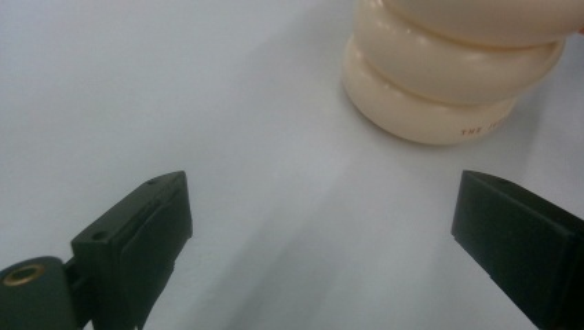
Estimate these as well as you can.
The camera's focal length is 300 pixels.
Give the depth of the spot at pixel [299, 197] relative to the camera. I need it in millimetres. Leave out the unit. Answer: 156
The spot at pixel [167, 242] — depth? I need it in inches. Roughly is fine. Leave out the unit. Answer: 3
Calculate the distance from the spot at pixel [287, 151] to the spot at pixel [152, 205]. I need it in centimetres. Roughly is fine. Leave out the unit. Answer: 10
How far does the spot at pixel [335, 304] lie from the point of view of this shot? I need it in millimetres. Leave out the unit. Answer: 128
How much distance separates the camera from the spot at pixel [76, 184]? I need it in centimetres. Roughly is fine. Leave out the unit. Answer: 15
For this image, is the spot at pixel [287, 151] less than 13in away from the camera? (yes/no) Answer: Yes.
